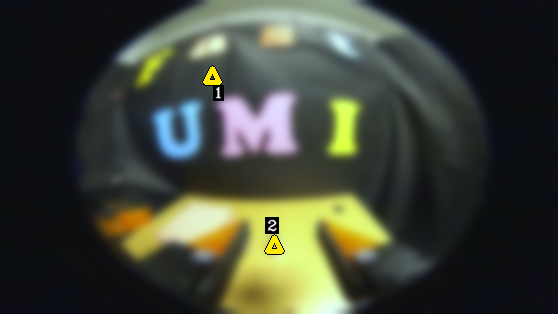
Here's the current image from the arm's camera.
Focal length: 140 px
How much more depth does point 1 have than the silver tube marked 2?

16.6 cm

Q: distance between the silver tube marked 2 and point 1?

84.2 cm

